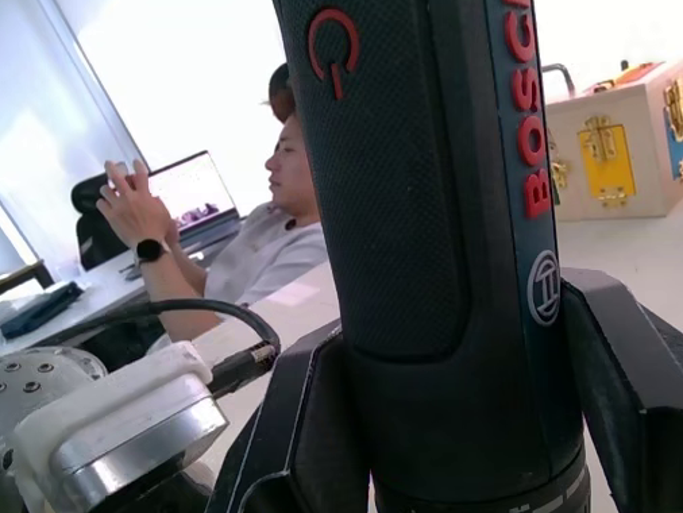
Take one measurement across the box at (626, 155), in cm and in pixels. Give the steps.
Actual size ≈ 13.6 cm
Edges: (619, 76), (633, 217)
Size in pixels = √((633 − 619)² + (217 − 76)²) = 142 px
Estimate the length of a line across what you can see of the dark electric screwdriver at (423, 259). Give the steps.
Actual size ≈ 3.2 cm
Edges: (333, 271), (555, 244)
Size in pixels = √((555 − 333)² + (271 − 244)²) = 224 px
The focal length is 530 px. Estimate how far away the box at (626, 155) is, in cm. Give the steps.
Depth = focal length × actual size / size in pixels = 530 × 13.6 / 142 = 50.8 cm
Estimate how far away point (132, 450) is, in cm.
11.8
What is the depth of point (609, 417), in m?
0.067
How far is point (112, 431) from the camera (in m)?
0.118
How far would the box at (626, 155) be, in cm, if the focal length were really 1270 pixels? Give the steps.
Depth = focal length × actual size / size in pixels = 1270 × 13.6 / 142 = 121.6 cm
